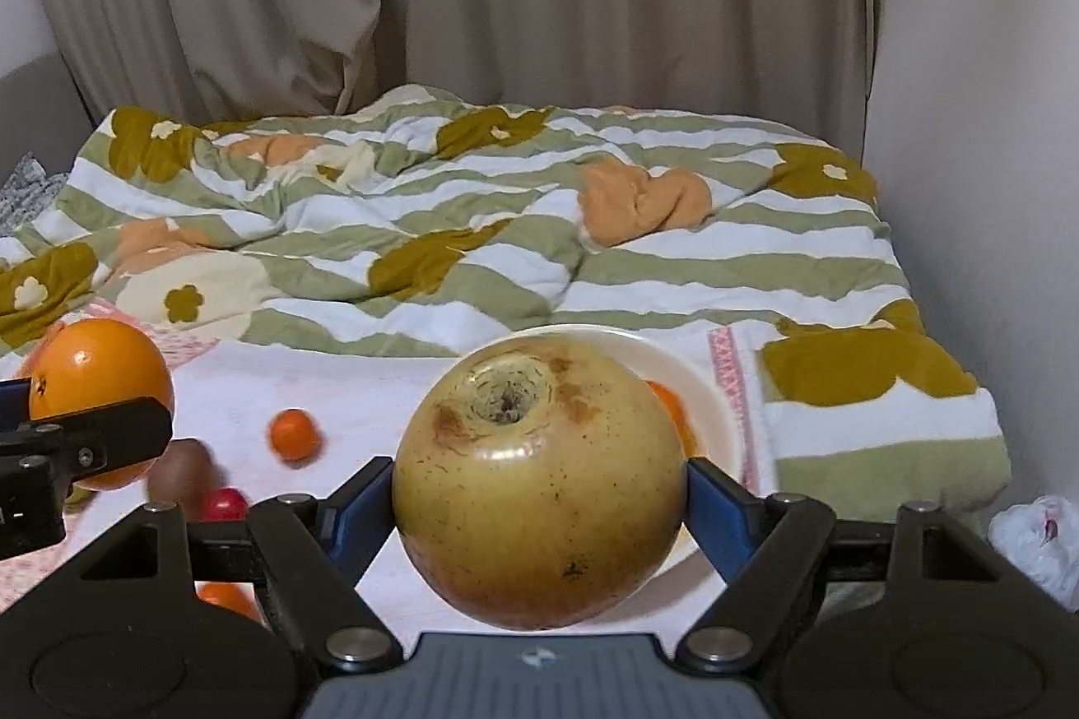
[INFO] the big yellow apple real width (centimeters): 6.1
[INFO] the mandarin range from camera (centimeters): 38.2
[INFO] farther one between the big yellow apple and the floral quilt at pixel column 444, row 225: floral quilt
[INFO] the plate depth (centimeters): 37.5
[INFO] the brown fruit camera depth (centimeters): 34.7
